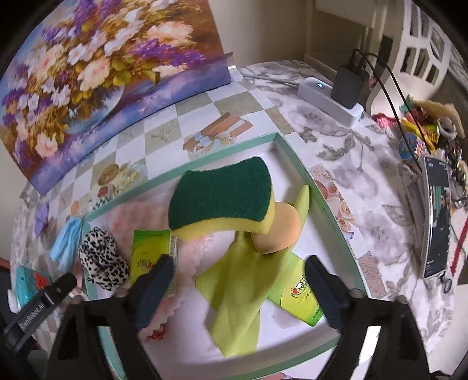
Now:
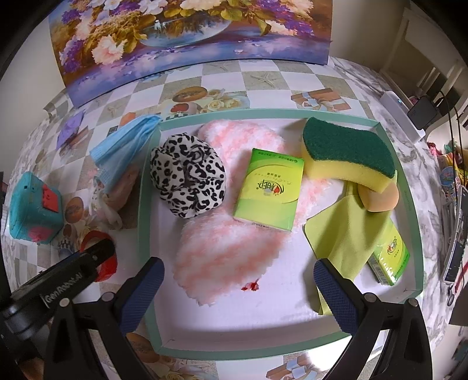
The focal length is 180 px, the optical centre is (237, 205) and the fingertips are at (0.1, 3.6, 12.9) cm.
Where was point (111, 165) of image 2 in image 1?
[64, 260]
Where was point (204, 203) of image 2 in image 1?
[115, 281]
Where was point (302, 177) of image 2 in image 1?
[177, 243]
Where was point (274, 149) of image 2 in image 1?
[156, 221]
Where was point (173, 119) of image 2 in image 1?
[97, 207]
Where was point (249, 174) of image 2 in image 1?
[132, 254]
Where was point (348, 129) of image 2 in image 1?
[220, 171]
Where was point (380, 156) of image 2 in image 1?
[244, 198]
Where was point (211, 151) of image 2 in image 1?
[107, 243]
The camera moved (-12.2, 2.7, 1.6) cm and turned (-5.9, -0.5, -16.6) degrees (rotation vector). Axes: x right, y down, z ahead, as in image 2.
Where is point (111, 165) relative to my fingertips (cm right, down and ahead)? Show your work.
Same point in image 1: (64, 260)
Lens distortion: too large to triangulate
Depth by eye ≈ 13.6 cm
Right of the camera ≈ -11.8 cm
Down from the camera ≈ -3.8 cm
Offset = (right, down, depth) − fingertips = (-11.8, -3.8, 13.6) − (0.1, 3.6, 12.9) = (-11.9, -7.4, 0.7) cm
Between the fingers? no
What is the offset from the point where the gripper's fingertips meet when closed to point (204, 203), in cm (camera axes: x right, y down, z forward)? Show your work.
Same point in image 1: (115, 281)
Lens distortion: too large to triangulate
Depth by eye ≈ 14.1 cm
Right of the camera = (x − centre x) × depth ÷ focal length = (204 − 237) × 14.1 ÷ 180 = -2.6 cm
Down from the camera = (y − centre y) × depth ÷ focal length = (203 − 205) × 14.1 ÷ 180 = -0.2 cm
Offset = (right, down, depth) − fingertips = (-2.6, -0.2, 14.1) − (0.1, 3.6, 12.9) = (-2.7, -3.8, 1.2) cm
Between the fingers? no
